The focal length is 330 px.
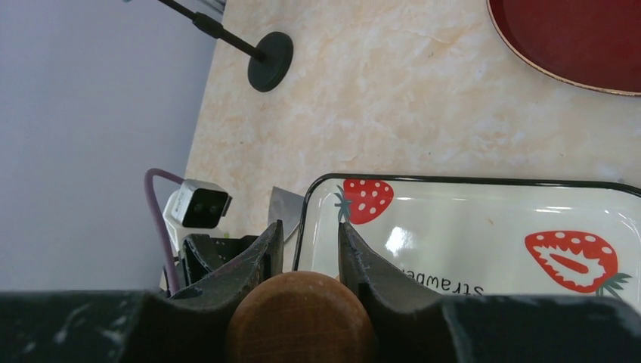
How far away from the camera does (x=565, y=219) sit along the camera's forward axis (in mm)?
263

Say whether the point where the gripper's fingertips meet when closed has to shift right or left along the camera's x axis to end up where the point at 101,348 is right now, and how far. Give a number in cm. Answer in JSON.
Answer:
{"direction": "left", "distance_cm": 1.7}

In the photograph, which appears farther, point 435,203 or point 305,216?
point 305,216

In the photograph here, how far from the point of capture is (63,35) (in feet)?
1.971

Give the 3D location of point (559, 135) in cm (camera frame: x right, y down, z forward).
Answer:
(20.7, -4.1, 27.9)

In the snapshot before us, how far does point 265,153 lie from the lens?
1.810ft

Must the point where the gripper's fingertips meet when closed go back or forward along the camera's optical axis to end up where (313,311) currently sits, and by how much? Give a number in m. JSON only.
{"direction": "back", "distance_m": 0.081}

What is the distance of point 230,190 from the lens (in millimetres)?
599

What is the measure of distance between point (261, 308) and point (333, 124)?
0.408 meters

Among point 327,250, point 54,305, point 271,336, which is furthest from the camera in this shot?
point 327,250

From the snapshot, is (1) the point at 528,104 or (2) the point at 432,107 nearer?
(1) the point at 528,104

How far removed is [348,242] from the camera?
115mm

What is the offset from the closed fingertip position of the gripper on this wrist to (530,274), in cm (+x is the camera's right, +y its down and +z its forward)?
(18.0, 5.6, 12.2)

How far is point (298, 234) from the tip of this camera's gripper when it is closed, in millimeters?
305

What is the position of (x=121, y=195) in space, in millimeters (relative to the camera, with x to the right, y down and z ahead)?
(-427, 25, 694)

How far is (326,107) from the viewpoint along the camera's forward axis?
476mm

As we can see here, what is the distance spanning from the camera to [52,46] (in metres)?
0.591

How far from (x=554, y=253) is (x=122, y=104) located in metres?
0.768

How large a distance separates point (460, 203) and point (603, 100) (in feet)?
0.461

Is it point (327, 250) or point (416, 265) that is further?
point (327, 250)

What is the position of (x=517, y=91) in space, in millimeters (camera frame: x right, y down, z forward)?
(188, -87, 309)

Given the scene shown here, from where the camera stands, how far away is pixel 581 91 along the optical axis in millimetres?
275

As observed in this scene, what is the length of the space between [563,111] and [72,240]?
80.8cm

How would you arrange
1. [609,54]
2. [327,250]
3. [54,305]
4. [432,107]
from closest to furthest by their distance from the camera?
[54,305] < [609,54] < [432,107] < [327,250]

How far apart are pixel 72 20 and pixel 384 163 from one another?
25.59 inches

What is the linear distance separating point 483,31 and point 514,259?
0.235 m

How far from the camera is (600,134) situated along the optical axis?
0.857ft
